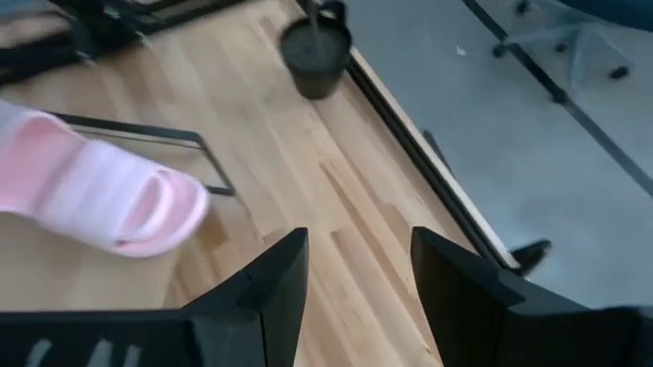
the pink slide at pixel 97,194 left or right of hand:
left
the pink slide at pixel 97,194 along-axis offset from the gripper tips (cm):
18.7
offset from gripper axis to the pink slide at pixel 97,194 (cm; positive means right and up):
-23.0, -6.1
